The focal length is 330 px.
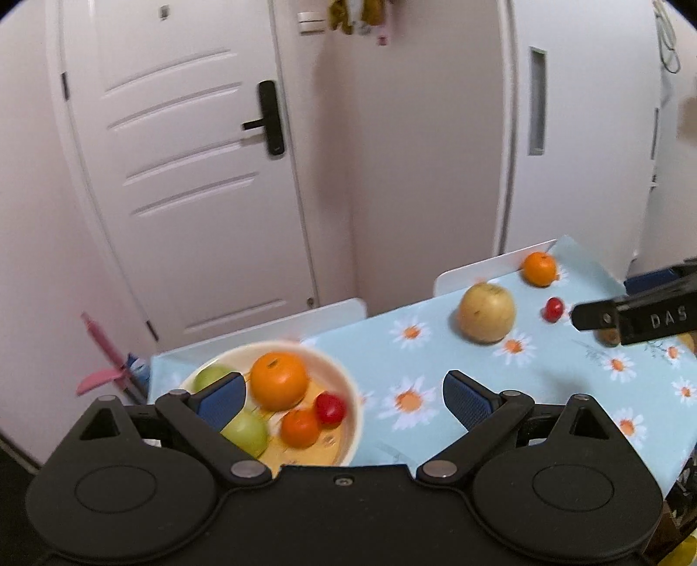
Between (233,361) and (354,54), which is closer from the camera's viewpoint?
(233,361)

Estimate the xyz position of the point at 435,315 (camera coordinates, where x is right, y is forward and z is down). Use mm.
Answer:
(122, 424, 19)

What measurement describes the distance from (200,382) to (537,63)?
0.679m

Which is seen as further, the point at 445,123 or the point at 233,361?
the point at 445,123

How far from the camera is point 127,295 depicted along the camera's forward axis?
3.713ft

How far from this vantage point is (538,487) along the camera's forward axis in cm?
4.8

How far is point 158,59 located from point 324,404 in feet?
3.858

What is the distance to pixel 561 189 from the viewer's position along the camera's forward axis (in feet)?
1.774

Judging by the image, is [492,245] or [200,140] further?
[200,140]

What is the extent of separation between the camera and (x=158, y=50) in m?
0.709

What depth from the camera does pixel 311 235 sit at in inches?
51.29

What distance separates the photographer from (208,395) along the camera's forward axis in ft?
0.352

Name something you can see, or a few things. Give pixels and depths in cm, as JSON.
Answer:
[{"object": "cream bowl", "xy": [351, 392], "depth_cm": 30.0}, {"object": "white door", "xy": [183, 174], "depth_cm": 99.3}, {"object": "small red fruit", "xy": [553, 309], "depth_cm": 37.7}, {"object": "yellow pear", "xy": [486, 311], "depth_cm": 34.9}]

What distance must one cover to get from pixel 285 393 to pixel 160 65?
3.725ft

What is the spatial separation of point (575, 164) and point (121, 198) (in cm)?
137.3

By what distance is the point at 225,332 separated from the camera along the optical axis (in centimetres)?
142.0

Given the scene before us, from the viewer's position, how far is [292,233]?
4.171ft

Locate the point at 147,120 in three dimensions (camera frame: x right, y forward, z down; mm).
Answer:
(-677, 835, -619)
